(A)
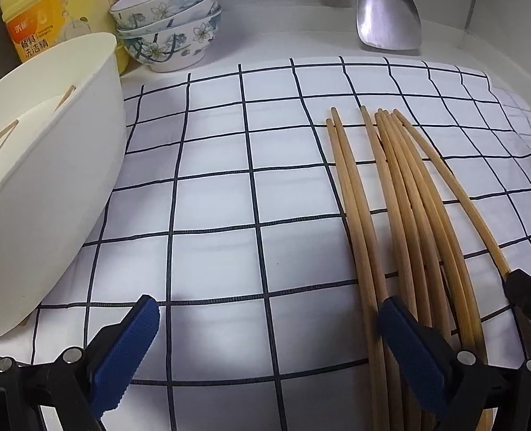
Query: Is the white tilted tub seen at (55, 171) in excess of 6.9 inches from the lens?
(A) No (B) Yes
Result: A
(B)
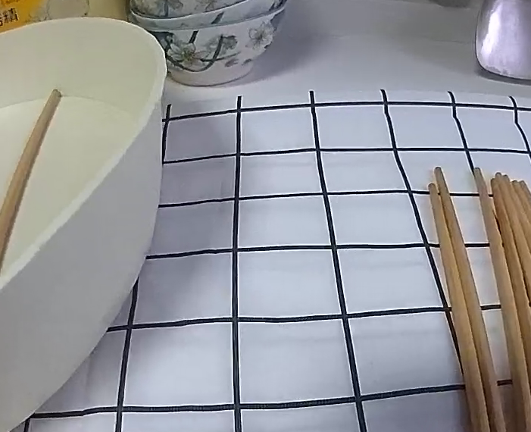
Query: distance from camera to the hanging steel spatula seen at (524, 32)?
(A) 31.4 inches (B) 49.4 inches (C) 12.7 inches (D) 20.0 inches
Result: C
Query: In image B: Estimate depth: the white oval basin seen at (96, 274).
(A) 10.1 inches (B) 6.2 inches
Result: B
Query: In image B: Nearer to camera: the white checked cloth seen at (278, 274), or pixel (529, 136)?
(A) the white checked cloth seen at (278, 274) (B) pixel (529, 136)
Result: A
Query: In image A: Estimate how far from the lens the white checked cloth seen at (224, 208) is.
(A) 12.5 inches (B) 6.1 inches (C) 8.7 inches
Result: B
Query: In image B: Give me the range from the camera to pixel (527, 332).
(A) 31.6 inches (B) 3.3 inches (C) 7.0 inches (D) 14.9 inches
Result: C
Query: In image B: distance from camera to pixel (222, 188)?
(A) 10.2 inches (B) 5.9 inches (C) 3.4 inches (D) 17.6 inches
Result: A
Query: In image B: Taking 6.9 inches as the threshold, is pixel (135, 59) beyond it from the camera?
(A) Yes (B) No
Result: A
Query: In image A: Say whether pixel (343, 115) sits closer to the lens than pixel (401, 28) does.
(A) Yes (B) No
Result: A
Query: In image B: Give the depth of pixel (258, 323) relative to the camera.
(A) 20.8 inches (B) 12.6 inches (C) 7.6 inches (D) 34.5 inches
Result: C
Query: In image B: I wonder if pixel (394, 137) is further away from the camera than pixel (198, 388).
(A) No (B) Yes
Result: B
